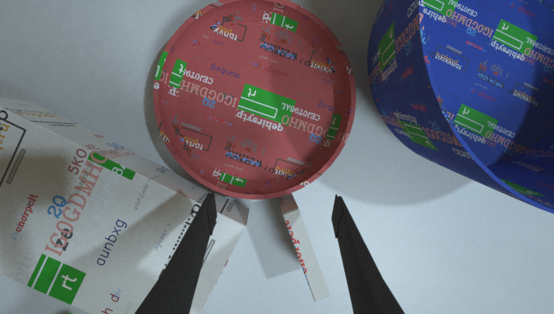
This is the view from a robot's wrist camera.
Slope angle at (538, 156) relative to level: 81 degrees
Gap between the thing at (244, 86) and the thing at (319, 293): 0.5 cm
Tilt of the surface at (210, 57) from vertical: 90 degrees
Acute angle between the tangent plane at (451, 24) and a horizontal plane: 0 degrees
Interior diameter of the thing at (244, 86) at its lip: 13.6 cm
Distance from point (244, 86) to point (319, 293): 15.5 cm
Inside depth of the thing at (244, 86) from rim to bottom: 1.7 cm
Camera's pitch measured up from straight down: 5 degrees
